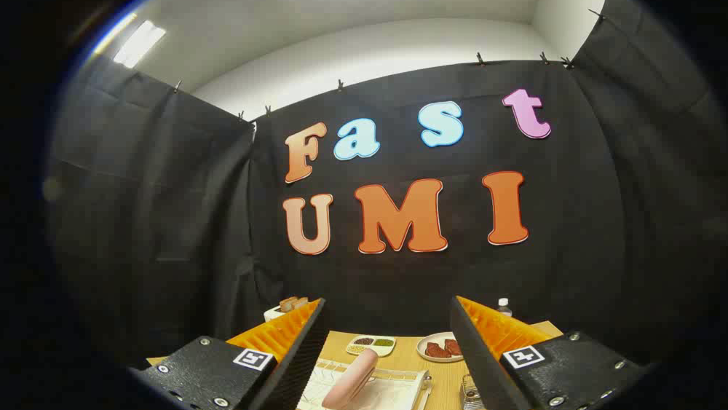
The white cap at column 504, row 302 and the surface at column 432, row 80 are 106.3 centimeters apart.
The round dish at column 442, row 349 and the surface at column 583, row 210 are 74.3 centimeters apart.
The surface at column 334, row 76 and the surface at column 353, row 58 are 23.9 centimeters apart.
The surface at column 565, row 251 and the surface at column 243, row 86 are 268.7 centimeters apart.
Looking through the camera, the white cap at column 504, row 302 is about 53.0 centimeters away.
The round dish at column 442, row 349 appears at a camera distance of 56.6 centimeters.
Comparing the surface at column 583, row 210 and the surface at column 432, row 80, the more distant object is the surface at column 432, row 80.
